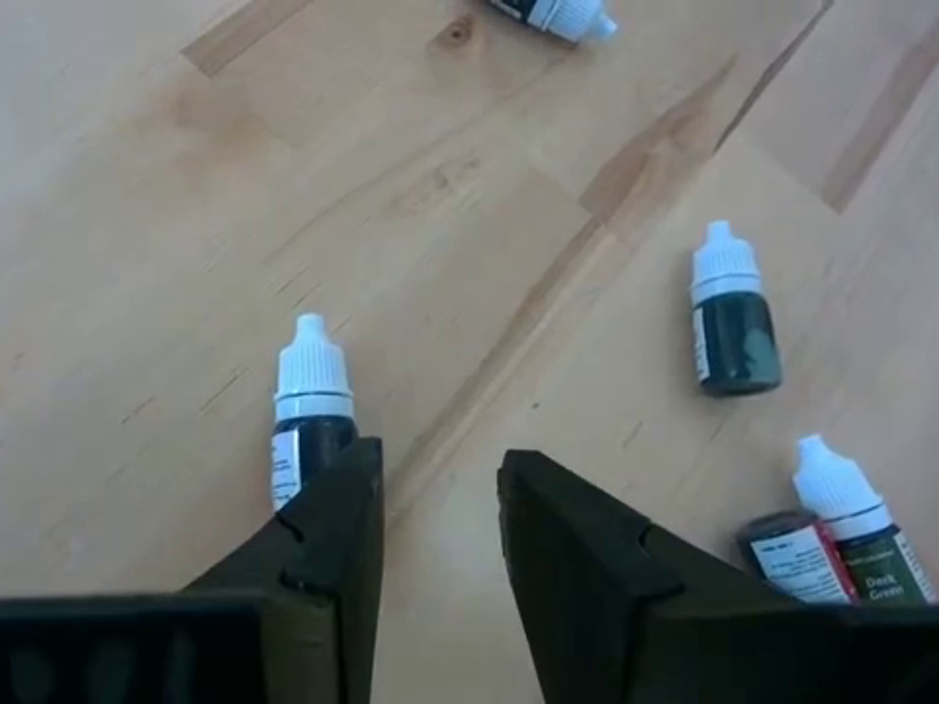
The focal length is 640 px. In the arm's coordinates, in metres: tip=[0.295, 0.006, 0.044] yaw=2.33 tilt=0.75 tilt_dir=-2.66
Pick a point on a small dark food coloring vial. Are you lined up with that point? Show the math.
Small dark food coloring vial: pixel (313, 431)
Where the gripper would land, going straight down: (390, 504)
Gap right in the picture ≈ -0.021 m
Gap up in the picture ≈ 0.011 m
Picture right, in the arm's axes = (cos(yaw), sin(yaw)) = (cos(2.33), sin(2.33)) = (-0.688, 0.725)
Picture up, in the arm's axes = (-sin(yaw), cos(yaw)) = (-0.725, -0.688)
Move = gap right × picture right + gap up × picture up = -0.021 × (-0.688, 0.725) + 0.011 × (-0.725, -0.688) = (0.006, -0.023) m
New position = tip + move = (0.295, 0.006) + (0.006, -0.023) = (0.301, -0.017) m
Length of the move = √(0.006² + (-0.023)²) = 0.024 m
Lined up (within 0.02 m)? 0.024 ≥ 0.02, so no
